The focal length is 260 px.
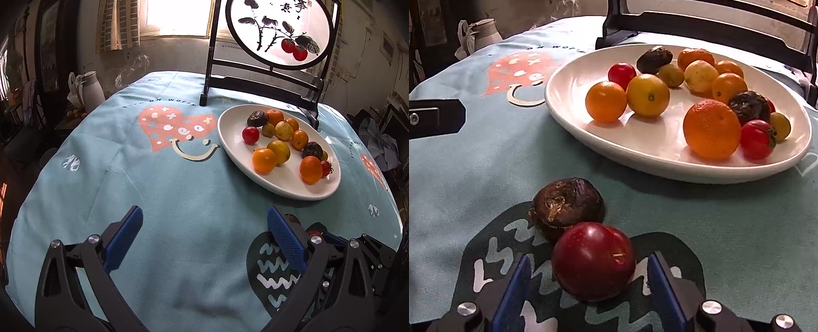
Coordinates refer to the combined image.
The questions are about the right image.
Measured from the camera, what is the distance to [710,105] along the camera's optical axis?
0.175 metres

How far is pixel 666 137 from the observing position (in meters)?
0.208

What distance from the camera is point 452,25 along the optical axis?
1.092 metres

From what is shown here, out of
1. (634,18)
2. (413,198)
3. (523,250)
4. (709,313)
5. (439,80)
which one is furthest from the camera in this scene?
(634,18)

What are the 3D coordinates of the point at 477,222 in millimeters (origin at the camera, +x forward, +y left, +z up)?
(156, 92, -37)

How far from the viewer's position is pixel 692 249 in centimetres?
13.7

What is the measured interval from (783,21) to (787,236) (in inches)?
13.83

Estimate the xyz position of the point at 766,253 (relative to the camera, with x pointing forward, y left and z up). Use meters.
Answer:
(0.131, -0.095, -0.050)

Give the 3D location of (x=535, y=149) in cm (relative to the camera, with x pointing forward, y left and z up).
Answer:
(20.7, 6.4, 1.4)

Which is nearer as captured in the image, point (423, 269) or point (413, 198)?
point (423, 269)

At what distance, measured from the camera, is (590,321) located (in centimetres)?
11.2

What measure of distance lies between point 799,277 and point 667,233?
0.295ft

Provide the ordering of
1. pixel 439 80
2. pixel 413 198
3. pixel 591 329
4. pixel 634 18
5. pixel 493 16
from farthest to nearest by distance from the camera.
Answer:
pixel 493 16
pixel 634 18
pixel 439 80
pixel 413 198
pixel 591 329

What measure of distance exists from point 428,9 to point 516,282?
1821 mm

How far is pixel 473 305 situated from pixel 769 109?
0.781 feet

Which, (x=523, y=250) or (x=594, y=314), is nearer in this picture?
(x=594, y=314)

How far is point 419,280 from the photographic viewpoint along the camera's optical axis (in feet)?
0.392

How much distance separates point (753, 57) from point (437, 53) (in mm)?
1713

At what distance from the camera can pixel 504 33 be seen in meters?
1.284

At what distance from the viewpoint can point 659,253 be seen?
0.108 metres

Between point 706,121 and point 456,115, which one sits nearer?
point 456,115

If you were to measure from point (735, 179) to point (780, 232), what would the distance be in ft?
0.166

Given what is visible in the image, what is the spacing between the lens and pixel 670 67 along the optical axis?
0.889ft
